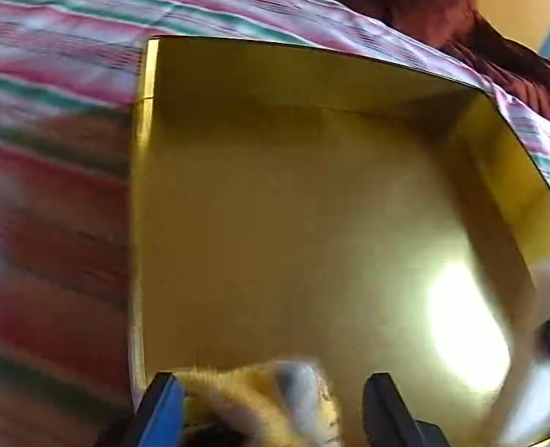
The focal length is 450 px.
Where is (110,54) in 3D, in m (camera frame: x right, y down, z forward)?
(-0.132, -0.139, 0.327)

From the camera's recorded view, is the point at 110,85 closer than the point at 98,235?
No

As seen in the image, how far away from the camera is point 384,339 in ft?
0.760

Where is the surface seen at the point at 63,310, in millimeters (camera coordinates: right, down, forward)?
(-102, 40, 195)

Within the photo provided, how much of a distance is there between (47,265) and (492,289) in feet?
0.900

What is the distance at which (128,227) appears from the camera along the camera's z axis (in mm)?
233

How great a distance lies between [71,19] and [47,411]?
340mm

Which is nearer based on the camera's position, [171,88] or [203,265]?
[203,265]

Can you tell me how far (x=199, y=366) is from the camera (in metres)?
0.197

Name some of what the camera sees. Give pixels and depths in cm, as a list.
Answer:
- gold tray (318, 222): 26.9 cm

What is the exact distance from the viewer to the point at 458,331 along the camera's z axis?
0.248 m

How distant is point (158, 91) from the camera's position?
29.7 centimetres

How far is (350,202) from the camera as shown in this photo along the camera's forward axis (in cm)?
28.7

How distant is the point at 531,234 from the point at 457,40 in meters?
0.430

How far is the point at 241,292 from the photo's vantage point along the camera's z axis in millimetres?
227

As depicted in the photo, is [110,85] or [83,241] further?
[110,85]

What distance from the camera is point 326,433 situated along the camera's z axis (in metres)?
0.137

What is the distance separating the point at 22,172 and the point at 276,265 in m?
0.162
